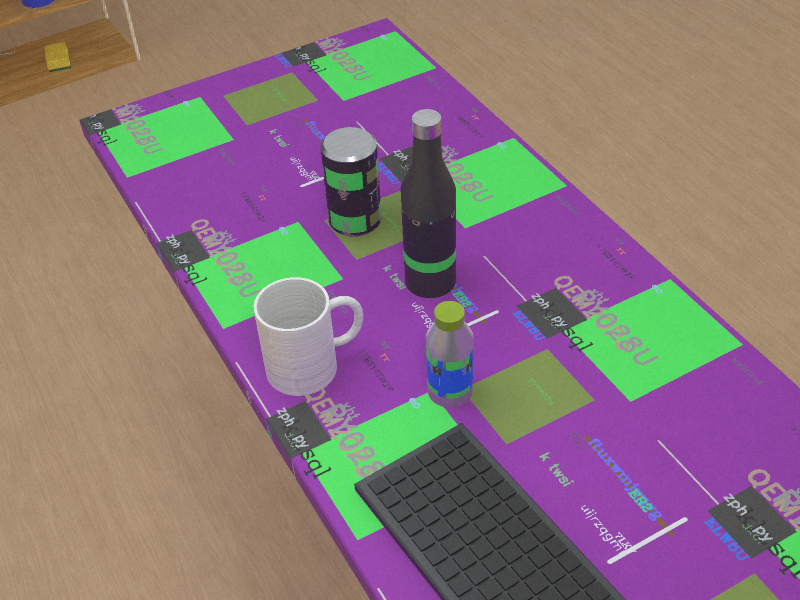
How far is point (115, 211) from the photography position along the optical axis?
2511 mm

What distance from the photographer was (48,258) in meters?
2.404

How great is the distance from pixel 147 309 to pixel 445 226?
1.252m

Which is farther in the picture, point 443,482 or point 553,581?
point 443,482

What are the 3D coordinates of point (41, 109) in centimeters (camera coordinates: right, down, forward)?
(-93.6, -49.8, 281.7)

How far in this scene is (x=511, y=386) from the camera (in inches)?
45.14

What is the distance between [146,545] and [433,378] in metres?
0.960

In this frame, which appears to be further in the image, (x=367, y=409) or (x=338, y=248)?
(x=338, y=248)

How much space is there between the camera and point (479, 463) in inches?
41.60

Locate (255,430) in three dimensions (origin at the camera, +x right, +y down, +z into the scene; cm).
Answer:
(-27.3, 24.7, 203.8)

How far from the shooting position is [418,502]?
1027 millimetres

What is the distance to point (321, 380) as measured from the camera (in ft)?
3.754

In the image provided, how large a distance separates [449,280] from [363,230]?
0.142 meters

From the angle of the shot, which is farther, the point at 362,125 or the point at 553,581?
the point at 362,125

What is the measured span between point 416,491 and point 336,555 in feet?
2.787

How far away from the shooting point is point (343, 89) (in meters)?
1.552

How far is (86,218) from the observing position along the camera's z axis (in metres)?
2.497
